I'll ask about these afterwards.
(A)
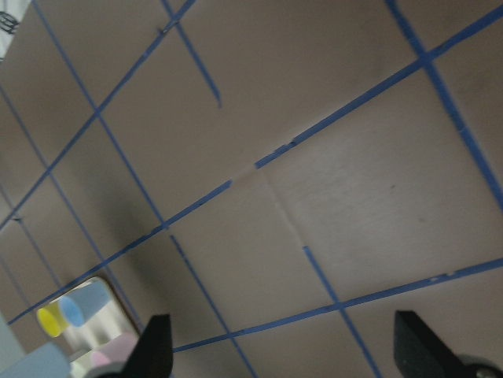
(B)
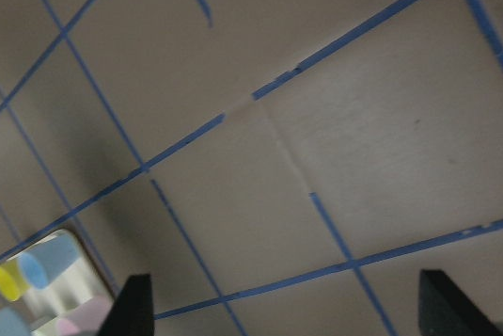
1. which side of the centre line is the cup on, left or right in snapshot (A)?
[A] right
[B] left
B
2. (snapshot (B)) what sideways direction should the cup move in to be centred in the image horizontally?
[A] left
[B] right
B
